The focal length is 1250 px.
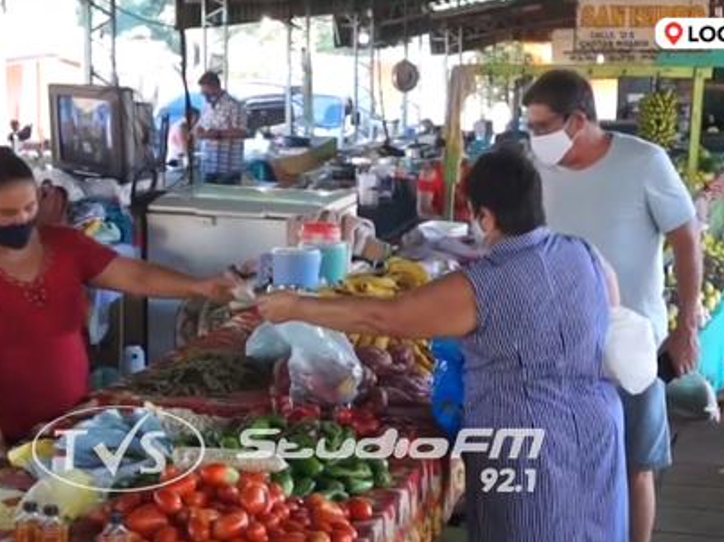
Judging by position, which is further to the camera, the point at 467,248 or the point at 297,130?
the point at 297,130

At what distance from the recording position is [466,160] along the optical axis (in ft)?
29.1

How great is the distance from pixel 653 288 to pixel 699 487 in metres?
1.76

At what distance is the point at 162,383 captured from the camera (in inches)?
144

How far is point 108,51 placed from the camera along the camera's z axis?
48.0 ft

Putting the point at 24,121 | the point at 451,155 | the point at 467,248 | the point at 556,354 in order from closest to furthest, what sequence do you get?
the point at 556,354
the point at 467,248
the point at 451,155
the point at 24,121

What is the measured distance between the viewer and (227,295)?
150 inches

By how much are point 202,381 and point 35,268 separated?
0.59 meters

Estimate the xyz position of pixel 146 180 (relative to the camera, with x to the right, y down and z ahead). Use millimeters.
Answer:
(-1475, -621, 8511)

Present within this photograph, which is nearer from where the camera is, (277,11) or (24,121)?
(277,11)

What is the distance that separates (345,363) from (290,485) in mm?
797

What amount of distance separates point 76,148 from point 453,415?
546 cm

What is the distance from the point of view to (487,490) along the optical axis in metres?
3.10

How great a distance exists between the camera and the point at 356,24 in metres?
20.2

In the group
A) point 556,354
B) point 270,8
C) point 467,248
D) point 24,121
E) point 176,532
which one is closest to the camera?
point 176,532

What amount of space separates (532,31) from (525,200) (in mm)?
27010

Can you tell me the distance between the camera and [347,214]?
608cm

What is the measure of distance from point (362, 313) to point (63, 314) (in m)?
1.00

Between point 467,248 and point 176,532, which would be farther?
point 467,248

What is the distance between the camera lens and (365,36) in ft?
68.9

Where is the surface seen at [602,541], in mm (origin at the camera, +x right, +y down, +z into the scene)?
(595, 669, 3139)

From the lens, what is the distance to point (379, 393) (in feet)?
11.6

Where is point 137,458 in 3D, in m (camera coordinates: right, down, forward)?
(-0.51, 0.43, 2.82)
